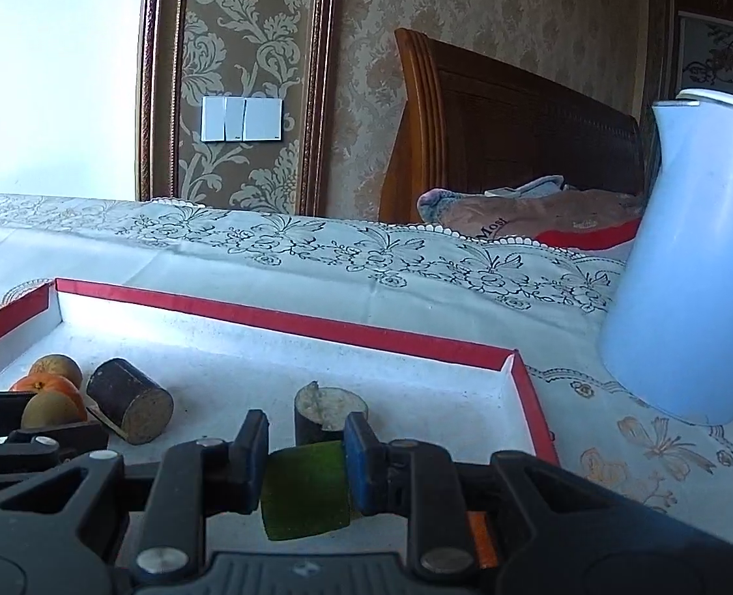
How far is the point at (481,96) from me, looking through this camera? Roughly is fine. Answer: 125 cm
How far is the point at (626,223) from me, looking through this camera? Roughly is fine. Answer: 141 cm
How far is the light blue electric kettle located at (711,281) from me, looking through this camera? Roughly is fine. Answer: 28 cm
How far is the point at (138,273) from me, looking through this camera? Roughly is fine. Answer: 39 cm
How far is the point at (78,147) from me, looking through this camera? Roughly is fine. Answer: 74 cm
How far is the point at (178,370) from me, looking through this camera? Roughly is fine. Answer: 27 cm
